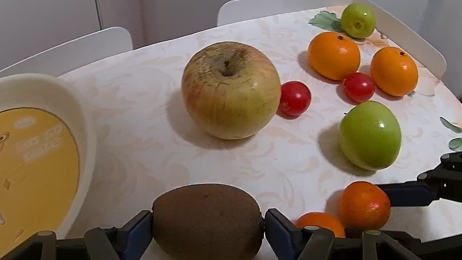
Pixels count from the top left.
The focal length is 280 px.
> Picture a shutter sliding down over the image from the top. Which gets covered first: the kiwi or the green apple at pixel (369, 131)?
The green apple
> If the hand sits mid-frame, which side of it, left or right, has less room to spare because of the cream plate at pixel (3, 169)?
Left
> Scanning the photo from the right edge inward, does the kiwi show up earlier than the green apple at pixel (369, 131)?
No
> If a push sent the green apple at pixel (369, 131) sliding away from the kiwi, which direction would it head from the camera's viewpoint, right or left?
Right
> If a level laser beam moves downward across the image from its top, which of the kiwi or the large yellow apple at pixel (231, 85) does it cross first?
The large yellow apple
